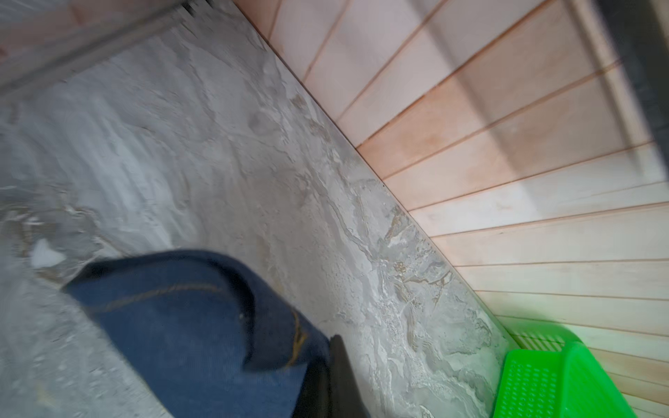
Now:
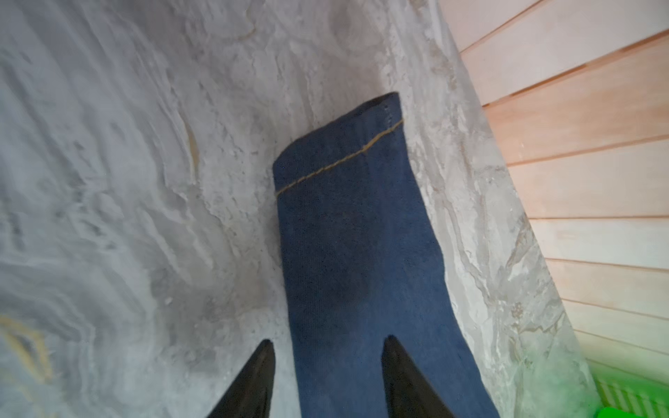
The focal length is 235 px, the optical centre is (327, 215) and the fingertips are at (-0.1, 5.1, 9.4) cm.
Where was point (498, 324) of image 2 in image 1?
[382, 274]
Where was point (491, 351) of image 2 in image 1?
[378, 291]
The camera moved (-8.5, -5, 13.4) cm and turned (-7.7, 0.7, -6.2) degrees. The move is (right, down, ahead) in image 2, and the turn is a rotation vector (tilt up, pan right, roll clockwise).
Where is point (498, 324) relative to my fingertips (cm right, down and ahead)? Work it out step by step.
Match in image 1: (382, 274)
Lens distortion: small
Corrected for the turn = (382, 274) rotated by (7.7, -0.7, 6.2) degrees = (373, 247)
Parallax in x = 373 - 498 = -125 px
Pixels from centre = 373 - 327 = 46 px
Depth = (focal length * move right - pixels from centre * move ahead) / parallax = (235 * (-8.5) - 46 * 13.4) / (-125) = (-1997.5 - 616.4) / (-125) = -2613.9 / (-125) = 20.9 cm
Right of the camera ≈ 15.3 cm
Down from the camera ≈ 9.1 cm
Offset = (right, down, depth) - fingertips = (15.3, 9.1, 20.9) - (-0.1, 5.1, 9.4) = (15.4, 4.0, 11.5) cm
If I closed now, would that point be between the fingertips? no
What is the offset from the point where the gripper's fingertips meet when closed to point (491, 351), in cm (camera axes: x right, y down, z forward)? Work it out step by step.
Match in image 1: (378, 291)
Lens distortion: small
Corrected for the turn = (378, 291) rotated by (7.7, -0.7, 6.2) degrees = (367, 262)
Parallax in x = 367 - 491 = -124 px
Pixels from centre = 367 - 327 = 40 px
Depth = (focal length * move right - pixels from centre * move ahead) / parallax = (235 * (-8.5) - 40 * 13.4) / (-124) = (-1997.5 - 536) / (-124) = -2533.5 / (-124) = 20.4 cm
Right of the camera ≈ 14.3 cm
Down from the camera ≈ 11.0 cm
Offset = (right, down, depth) - fingertips = (14.3, 11.0, 20.4) - (-0.1, 5.1, 9.4) = (14.4, 5.9, 11.0) cm
If I closed now, would that point be between the fingertips? no
